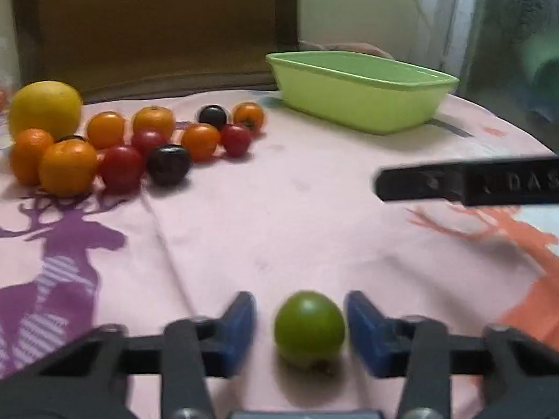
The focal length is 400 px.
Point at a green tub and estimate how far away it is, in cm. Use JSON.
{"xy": [368, 93], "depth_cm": 34.4}
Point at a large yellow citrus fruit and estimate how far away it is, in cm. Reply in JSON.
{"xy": [50, 105], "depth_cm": 24.8}
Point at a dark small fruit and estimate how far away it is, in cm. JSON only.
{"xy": [169, 163], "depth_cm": 23.9}
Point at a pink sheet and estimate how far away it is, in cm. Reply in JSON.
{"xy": [285, 220], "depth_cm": 23.1}
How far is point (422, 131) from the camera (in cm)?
39.9
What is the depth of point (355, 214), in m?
0.248
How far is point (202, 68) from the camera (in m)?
0.497
